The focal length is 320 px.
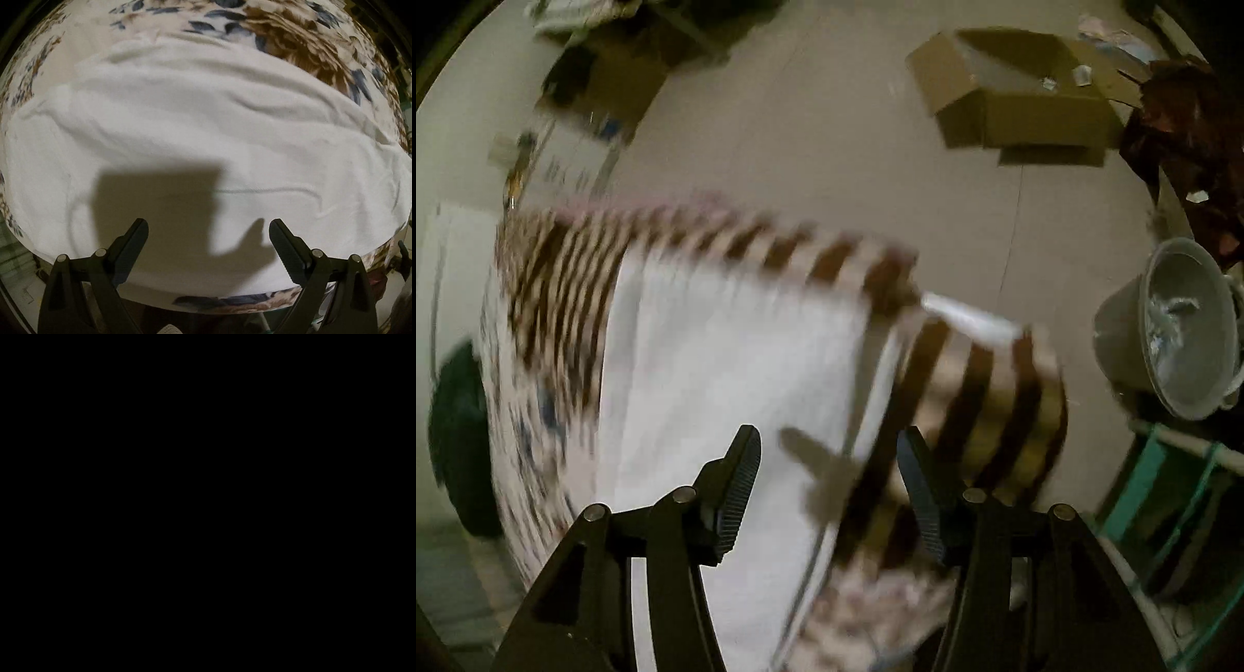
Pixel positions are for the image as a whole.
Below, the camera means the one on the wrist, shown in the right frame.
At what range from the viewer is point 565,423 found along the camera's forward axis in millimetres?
241

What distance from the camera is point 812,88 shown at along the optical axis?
71.6 cm

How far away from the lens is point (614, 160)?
3.662 ft

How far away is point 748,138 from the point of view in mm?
786

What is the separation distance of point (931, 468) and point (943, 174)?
0.68 meters

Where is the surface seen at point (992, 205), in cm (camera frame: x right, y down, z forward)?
(33.4, -29.9, 53.4)

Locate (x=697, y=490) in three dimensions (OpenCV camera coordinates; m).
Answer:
(-0.036, 0.038, 0.077)

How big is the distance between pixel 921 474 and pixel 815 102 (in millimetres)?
976

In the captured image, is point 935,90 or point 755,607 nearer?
point 755,607

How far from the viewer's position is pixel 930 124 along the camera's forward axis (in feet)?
1.91

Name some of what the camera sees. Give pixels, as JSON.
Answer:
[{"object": "pants", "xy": [727, 372]}]

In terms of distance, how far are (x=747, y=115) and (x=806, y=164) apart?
0.38 metres

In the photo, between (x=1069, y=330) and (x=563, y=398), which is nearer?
(x=563, y=398)

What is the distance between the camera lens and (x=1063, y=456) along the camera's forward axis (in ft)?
1.48

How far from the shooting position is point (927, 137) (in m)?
0.59

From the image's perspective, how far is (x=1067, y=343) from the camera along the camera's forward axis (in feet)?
1.52

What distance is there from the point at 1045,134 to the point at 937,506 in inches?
28.17

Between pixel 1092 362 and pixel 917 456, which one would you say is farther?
pixel 1092 362
